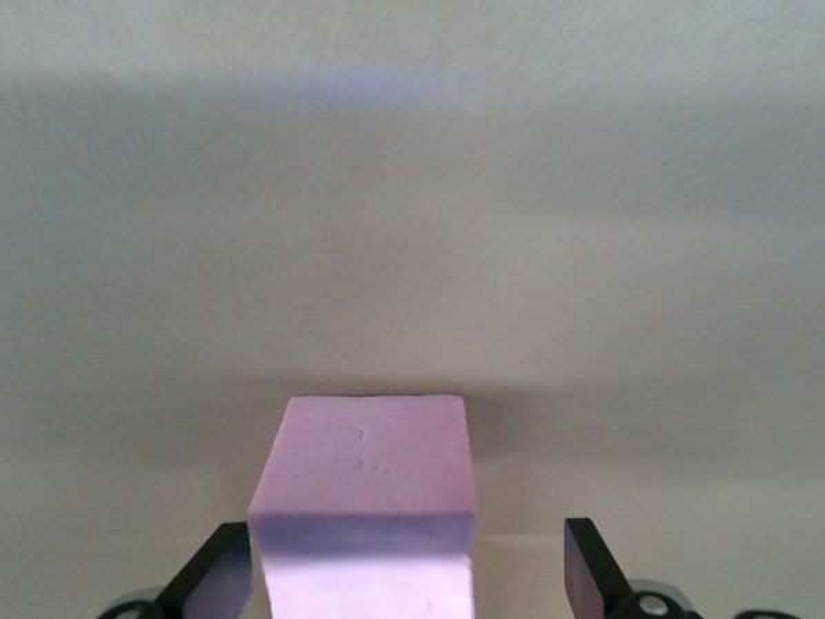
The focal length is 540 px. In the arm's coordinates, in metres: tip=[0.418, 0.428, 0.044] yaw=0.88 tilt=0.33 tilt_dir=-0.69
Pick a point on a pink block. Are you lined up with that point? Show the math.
Pink block: at (370, 531)
Spot straight below the gripper: (409, 527)
Error right in the image ~ -0.009 m
Error up in the image ~ 0.019 m
Image right, in the arm's axes = (cos(yaw), sin(yaw)) = (cos(0.88), sin(0.88)) = (0.637, 0.771)
Image up, in the arm's axes = (-sin(yaw), cos(yaw)) = (-0.771, 0.637)
Move = error right * image right + error up * image up = -0.009 * (0.637, 0.771) + 0.019 * (-0.771, 0.637) = (-0.020, 0.005) m
Goal = tip + move = (0.418, 0.428) + (-0.020, 0.005) = (0.398, 0.433) m
Length of the move = sqrt((-0.020)**2 + 0.005**2) = 0.021 m
Lined up (within 0.02 m)? 0.021 >= 0.02, so no
